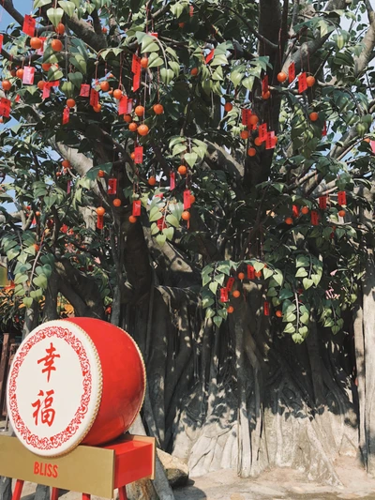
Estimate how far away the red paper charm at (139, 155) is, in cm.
338.9
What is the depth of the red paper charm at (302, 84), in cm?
312.3
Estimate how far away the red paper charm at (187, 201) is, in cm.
333.4
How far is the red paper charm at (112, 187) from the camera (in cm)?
385.7
